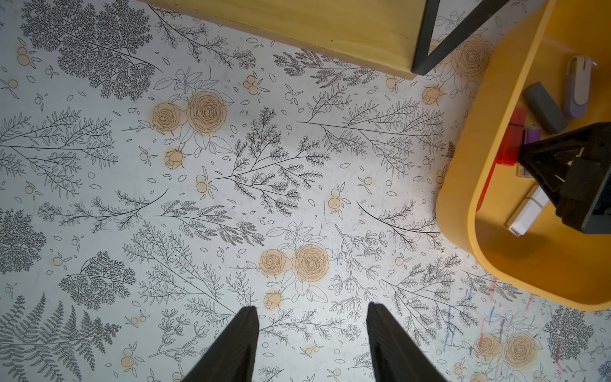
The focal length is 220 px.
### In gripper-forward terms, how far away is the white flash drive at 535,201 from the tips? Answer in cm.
13.3

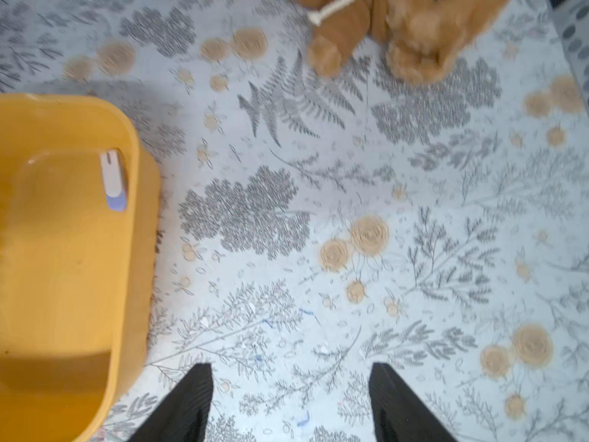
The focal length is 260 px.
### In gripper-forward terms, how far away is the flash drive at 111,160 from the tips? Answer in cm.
19.0

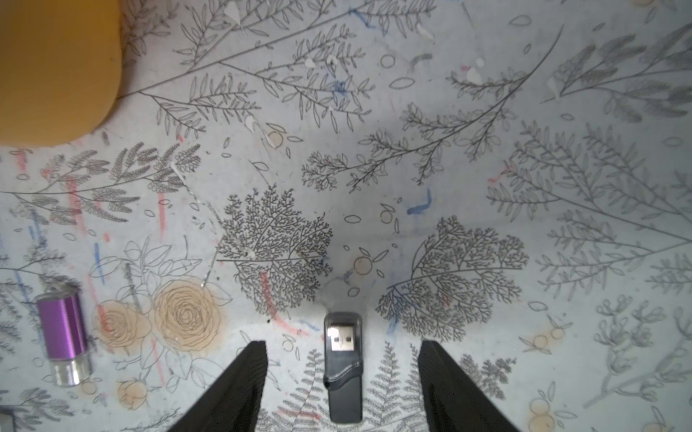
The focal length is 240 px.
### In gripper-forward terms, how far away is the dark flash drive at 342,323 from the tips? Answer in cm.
2.3

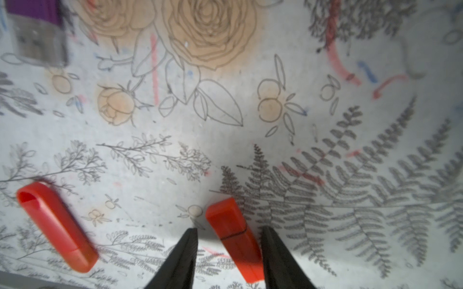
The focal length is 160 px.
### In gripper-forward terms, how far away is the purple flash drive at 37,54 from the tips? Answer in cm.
1.1

